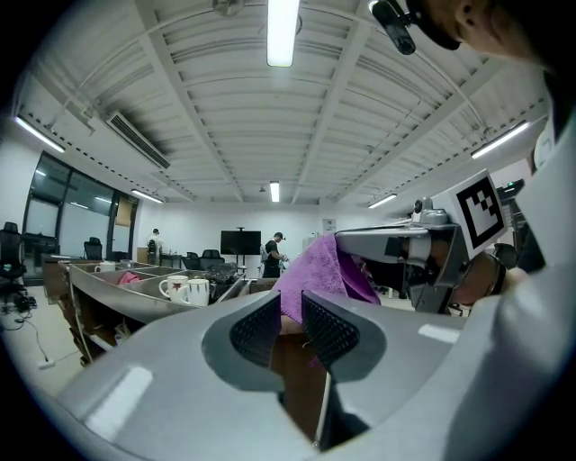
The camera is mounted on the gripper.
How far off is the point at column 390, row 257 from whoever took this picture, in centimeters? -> ~12.4cm
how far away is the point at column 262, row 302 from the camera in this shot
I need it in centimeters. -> ~8.3cm
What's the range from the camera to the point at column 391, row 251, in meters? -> ~0.124m
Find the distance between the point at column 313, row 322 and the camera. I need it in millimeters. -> ~88mm
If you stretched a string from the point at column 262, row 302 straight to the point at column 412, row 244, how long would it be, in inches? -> ~5.9in
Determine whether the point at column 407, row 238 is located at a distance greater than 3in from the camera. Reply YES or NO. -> YES
